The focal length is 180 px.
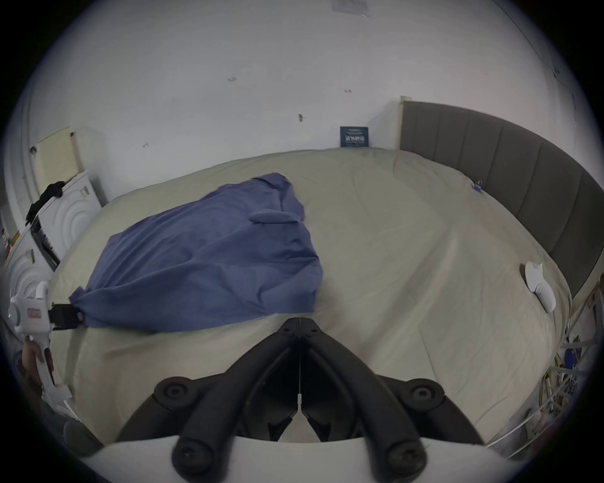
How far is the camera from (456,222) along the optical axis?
11.89 inches

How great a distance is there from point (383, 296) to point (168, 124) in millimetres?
1248

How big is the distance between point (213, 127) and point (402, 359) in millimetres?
1149

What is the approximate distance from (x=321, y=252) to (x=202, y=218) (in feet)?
0.89

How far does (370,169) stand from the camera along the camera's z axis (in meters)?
0.55

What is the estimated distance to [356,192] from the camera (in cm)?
42.1

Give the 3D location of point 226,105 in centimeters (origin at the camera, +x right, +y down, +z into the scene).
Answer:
(-39.8, -72.3, 71.1)

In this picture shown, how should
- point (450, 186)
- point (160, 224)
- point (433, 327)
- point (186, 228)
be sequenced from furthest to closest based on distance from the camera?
point (450, 186) → point (160, 224) → point (186, 228) → point (433, 327)

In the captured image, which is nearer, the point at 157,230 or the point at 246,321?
the point at 246,321

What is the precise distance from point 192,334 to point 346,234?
28.4 centimetres

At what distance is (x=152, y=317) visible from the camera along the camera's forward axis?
163mm

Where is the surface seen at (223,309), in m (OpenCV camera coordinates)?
(-0.094, 0.080, 0.191)

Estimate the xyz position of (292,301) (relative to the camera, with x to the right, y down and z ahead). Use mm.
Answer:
(-11, 66, 192)

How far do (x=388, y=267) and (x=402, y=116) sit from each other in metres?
1.00

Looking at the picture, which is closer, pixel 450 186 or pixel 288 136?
pixel 450 186

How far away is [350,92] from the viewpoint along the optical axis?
735 mm

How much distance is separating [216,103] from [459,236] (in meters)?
1.14

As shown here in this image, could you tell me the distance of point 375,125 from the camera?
863 mm

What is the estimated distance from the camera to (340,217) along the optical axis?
1.137ft

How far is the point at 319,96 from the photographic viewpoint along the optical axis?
748 mm

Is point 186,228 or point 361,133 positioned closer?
point 186,228

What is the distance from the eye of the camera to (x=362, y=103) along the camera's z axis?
77.9cm

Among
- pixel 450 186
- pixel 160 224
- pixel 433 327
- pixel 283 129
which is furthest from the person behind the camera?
pixel 283 129
